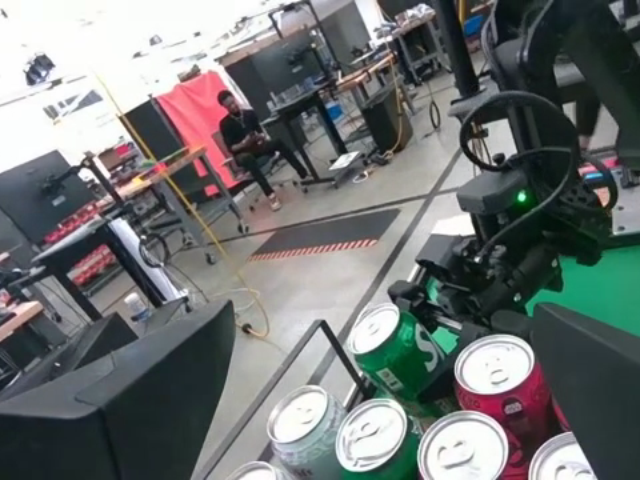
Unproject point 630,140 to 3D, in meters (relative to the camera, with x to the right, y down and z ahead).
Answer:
(0.363, -0.116, 0.481)

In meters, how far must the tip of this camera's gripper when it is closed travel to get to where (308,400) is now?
0.262

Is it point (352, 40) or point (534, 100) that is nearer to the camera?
point (534, 100)

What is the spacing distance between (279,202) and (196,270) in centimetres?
126.1

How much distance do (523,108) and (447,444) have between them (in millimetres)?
306

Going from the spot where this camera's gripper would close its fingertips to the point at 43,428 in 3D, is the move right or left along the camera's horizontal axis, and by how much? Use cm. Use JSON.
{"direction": "left", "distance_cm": 4.7}

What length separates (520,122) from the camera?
0.402 metres

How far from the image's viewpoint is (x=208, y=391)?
0.298ft

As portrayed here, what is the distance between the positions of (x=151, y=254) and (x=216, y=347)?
3.745m

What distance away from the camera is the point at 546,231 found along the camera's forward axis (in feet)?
1.363

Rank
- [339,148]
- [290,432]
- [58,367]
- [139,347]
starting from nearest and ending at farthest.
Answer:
[139,347] → [290,432] → [58,367] → [339,148]

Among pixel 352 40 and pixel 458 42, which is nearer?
pixel 458 42

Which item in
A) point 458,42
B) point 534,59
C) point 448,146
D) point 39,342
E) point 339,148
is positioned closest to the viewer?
point 534,59

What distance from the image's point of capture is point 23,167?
2799mm

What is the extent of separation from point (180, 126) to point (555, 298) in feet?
16.998

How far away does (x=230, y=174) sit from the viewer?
16.947 ft

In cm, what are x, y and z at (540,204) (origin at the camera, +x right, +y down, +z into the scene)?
(20.6, -3.3, 39.0)

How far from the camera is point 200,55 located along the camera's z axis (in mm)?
5523

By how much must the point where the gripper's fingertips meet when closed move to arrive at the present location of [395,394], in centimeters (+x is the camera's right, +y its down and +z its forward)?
(4.6, 10.8, 24.5)

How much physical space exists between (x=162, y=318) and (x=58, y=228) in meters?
0.990

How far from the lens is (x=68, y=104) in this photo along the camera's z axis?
504.6 centimetres

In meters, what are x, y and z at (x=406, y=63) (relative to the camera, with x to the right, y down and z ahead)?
(1.074, -2.196, 5.320)

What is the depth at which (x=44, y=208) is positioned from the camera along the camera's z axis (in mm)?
2849

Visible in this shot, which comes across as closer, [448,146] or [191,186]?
[448,146]

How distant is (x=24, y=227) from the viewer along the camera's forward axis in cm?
267.1

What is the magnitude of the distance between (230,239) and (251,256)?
907mm

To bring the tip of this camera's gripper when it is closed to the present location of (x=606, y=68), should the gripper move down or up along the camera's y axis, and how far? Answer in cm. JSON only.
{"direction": "up", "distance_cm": 19.3}
